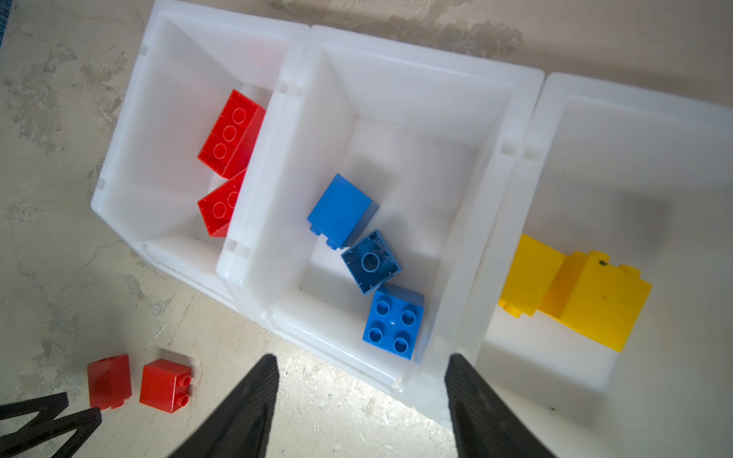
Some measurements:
- Suppose the picture is mirrored left-to-right. Is the yellow lego seen at (538, 261) then to the right or left of the small blue plastic brick seen at (342, 213)?
- Left
- Someone behind the camera is looking at the blue lego seen at (372, 264). Which way should they turn their head to see the yellow lego seen at (538, 261), right or left?
- Right
